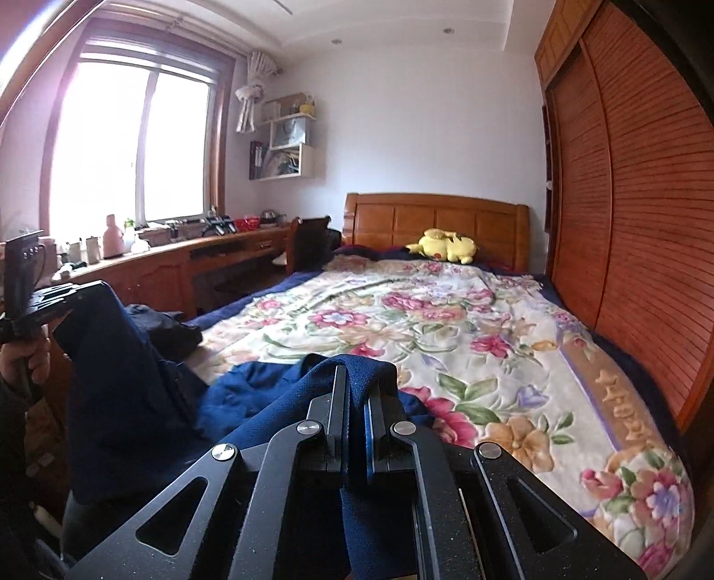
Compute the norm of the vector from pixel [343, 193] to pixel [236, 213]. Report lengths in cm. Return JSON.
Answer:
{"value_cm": 93.4}
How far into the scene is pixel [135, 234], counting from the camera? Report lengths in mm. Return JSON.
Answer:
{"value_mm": 1153}
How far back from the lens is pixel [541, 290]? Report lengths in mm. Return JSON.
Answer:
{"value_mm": 1275}
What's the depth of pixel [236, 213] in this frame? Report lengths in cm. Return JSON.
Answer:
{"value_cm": 211.1}
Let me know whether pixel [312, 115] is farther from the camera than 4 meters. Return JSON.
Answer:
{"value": false}
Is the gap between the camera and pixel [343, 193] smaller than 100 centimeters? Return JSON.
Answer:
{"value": false}
